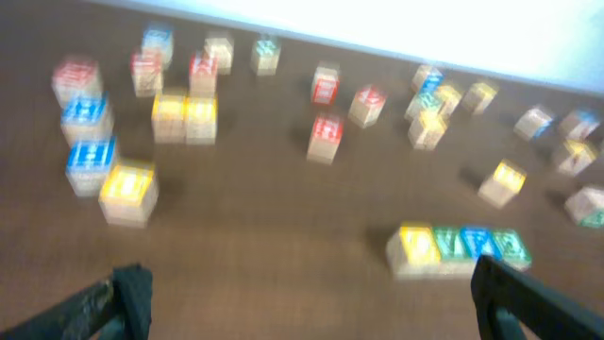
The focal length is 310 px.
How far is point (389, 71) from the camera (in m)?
0.55
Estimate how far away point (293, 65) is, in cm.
49.0
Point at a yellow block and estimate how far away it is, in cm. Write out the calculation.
Location: (418, 242)
Edges: (412, 224), (426, 264)
Size in pixels = sqrt((426 - 412)^2 + (264 - 224)^2) = 42 px
True size: about 3.4 cm
Distance = focal length * true size / size in pixels = 310 * 3.4 / 42 = 25.1 cm
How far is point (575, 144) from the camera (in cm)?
43.6
